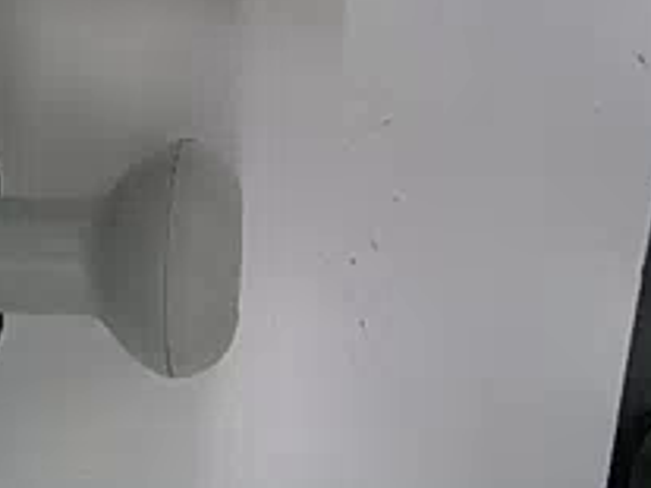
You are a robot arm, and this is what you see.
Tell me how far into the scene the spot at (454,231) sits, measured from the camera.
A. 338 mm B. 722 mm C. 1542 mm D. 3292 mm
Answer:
A
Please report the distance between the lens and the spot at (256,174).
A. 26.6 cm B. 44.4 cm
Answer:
A
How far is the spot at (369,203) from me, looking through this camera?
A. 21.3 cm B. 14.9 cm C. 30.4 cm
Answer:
C
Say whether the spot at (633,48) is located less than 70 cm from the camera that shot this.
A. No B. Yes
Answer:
B
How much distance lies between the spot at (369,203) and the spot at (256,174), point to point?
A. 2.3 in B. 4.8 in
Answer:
A
